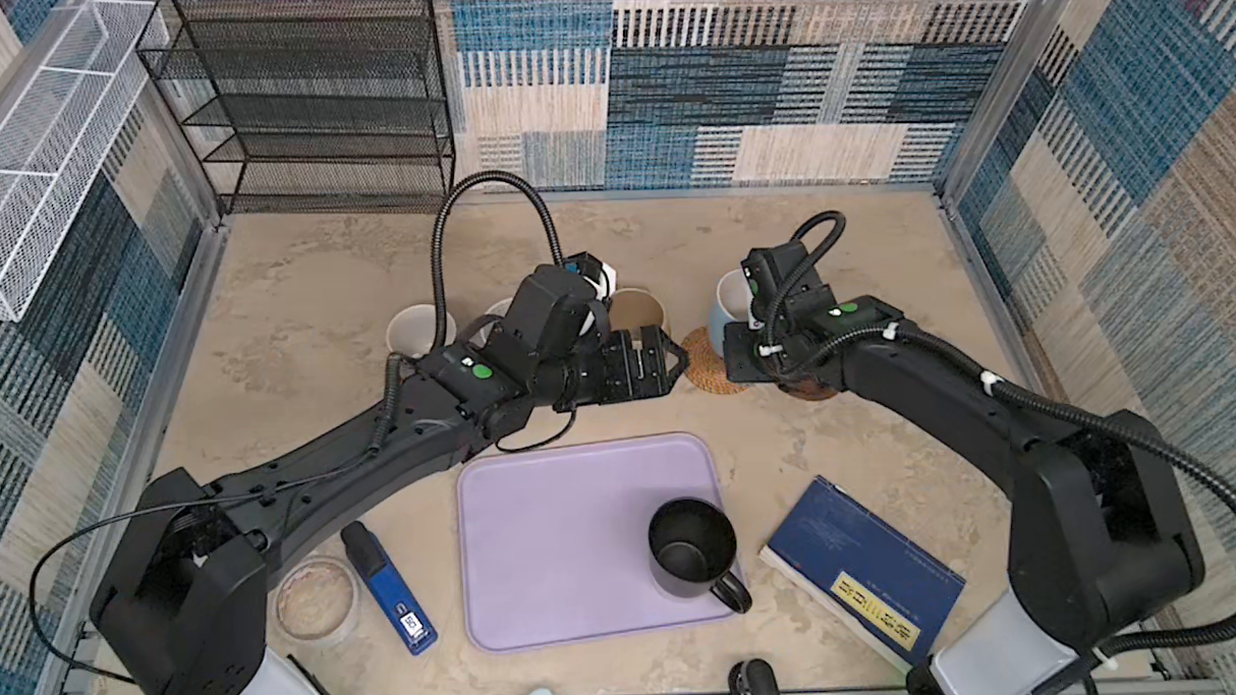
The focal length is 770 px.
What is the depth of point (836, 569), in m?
0.85
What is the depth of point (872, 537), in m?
0.88
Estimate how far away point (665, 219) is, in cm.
119.8
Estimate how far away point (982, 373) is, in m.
0.53
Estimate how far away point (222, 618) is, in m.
0.42
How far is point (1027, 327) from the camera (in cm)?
108.7
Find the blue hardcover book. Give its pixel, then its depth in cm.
(841, 556), 85.9 cm
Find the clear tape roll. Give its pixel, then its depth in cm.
(317, 596), 85.0 cm
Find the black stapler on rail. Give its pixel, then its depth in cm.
(751, 682), 74.3 cm
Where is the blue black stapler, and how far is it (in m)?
(410, 610), 0.800 m
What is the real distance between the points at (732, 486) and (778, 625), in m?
0.16
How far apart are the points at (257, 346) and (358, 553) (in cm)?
34.5
